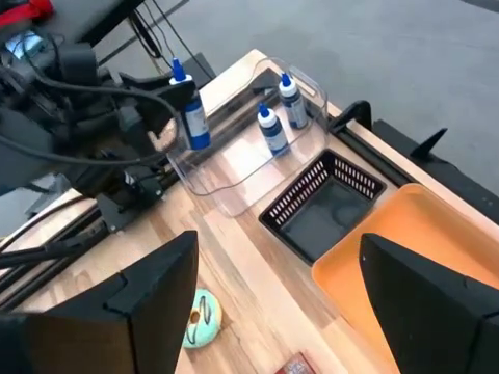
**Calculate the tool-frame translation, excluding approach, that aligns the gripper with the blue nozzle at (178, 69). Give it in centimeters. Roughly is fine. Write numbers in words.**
ten centimetres left; five centimetres up

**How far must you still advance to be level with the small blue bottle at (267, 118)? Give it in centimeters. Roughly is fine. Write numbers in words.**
forty-four centimetres

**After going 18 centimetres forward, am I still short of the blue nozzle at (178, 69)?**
yes

